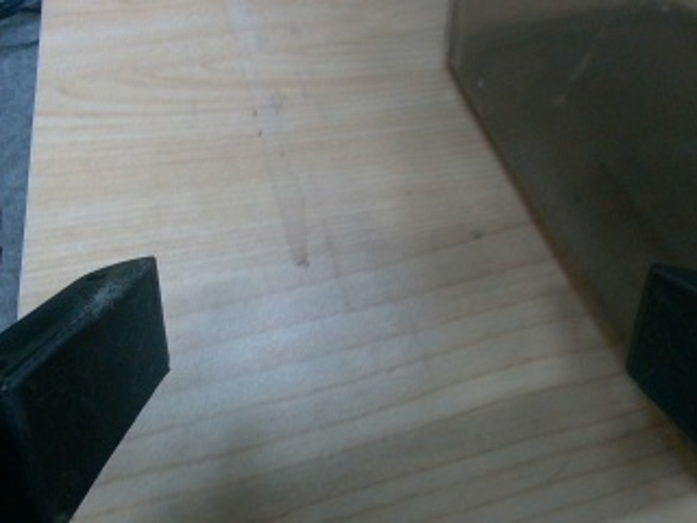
When pixel (388, 245) and pixel (432, 395) are compared by distance to the camera, the closer is pixel (432, 395).
Pixel (554, 301) and pixel (360, 382) are 61 mm apart.
Between pixel (312, 367) and pixel (495, 112), the one that comes first in depth is pixel (312, 367).
